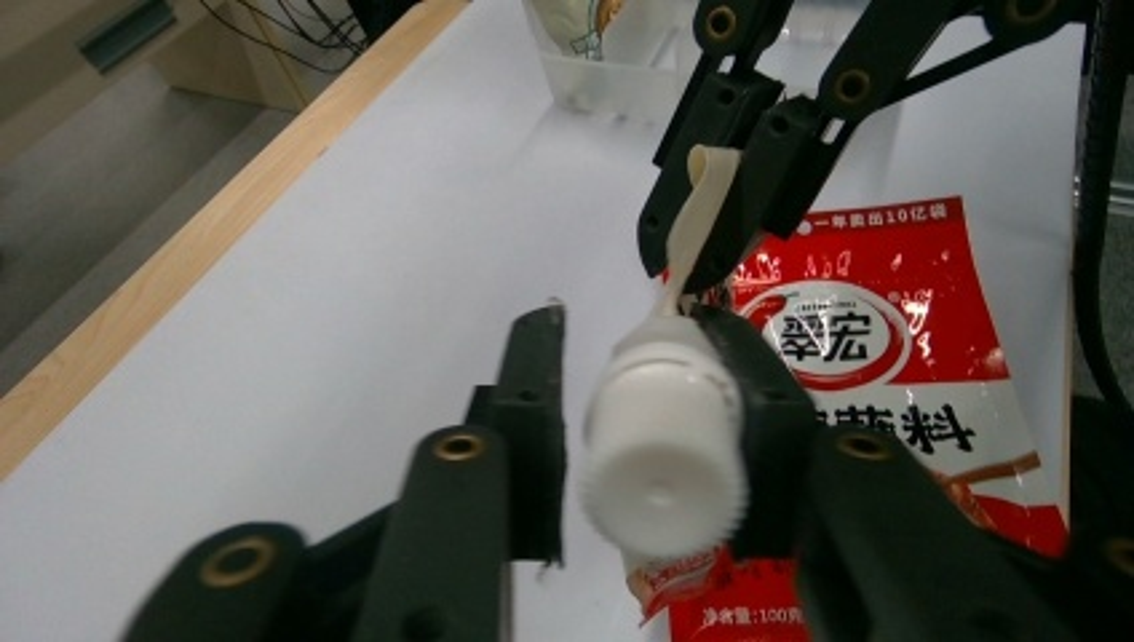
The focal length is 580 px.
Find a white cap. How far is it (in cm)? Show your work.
Position in the image: (664, 480)
Edges: (589, 438), (736, 438)
Size in pixels = 736 - 589 = 147 px
True size ≈ 1.8 cm
Distance from the camera = focal length · true size / size in pixels = 580 · 1.8 / 147 = 7.1 cm
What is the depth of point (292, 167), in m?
0.49
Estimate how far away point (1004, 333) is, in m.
0.28
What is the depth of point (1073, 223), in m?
0.31
